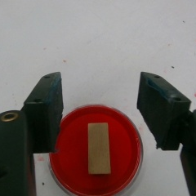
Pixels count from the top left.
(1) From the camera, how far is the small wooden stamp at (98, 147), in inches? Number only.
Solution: 4.9
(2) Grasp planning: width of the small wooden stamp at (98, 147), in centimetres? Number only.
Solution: 1.4
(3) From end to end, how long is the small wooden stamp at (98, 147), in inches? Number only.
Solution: 1.4
